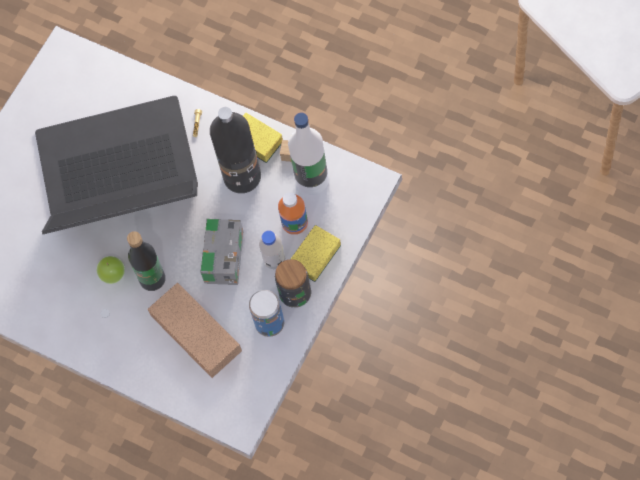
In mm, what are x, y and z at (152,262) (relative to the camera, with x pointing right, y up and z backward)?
(-361, -49, -3497)

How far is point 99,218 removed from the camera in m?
3.494

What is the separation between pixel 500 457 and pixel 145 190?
1.283 metres

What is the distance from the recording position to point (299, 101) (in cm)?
479.8

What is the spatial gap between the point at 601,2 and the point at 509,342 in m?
0.953

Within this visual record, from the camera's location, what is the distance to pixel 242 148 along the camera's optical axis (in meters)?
3.505

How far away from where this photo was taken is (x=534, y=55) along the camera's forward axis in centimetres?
480.1

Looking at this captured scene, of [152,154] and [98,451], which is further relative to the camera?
[98,451]

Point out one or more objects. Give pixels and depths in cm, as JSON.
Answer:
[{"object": "box", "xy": [195, 330], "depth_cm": 352.5}]

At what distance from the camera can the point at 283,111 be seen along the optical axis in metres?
4.789

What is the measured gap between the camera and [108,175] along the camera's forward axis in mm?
3726

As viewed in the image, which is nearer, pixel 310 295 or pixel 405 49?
pixel 310 295

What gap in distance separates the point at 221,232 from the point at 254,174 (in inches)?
6.27

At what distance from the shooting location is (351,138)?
186.51 inches

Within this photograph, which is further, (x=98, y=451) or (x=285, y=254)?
(x=98, y=451)

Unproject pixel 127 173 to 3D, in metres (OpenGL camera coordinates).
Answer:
(-0.442, 0.153, -3.725)

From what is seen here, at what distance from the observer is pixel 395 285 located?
178.94 inches

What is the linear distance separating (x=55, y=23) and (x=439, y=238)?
1.377 m
